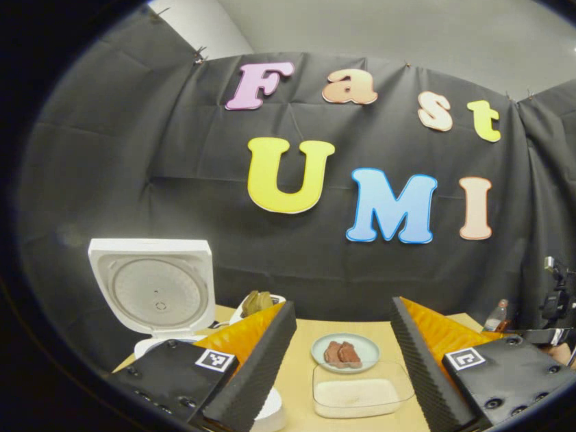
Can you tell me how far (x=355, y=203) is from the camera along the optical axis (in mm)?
839

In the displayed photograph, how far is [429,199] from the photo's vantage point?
2.537ft

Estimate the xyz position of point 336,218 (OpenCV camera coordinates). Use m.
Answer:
(0.193, 0.010, 0.855)

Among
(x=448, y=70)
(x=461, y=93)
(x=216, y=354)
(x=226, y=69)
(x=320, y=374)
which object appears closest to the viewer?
(x=216, y=354)

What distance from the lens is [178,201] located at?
0.929m

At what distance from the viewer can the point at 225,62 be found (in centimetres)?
94.4

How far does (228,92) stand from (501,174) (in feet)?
4.865

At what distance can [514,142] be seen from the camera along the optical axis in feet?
2.001

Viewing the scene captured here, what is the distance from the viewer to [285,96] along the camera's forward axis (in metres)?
0.890

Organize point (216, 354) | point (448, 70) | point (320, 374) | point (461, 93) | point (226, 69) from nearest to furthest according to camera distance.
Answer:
point (216, 354)
point (320, 374)
point (461, 93)
point (226, 69)
point (448, 70)

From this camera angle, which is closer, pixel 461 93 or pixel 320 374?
pixel 320 374

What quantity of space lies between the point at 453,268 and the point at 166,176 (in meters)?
1.421

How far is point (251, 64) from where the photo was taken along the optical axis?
3.003 feet

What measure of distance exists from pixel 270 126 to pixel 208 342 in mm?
961

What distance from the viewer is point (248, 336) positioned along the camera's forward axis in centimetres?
10.5

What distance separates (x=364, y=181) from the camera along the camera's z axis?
83.0cm

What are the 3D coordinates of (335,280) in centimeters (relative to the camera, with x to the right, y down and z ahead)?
(18.8, 30.5, 85.5)

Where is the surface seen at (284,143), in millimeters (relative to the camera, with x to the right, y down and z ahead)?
(-26, -344, 878)

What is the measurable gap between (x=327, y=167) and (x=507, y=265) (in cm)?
109.1

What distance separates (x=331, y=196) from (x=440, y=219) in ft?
1.594

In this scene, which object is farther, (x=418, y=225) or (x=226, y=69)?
(x=226, y=69)

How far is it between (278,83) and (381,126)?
563mm
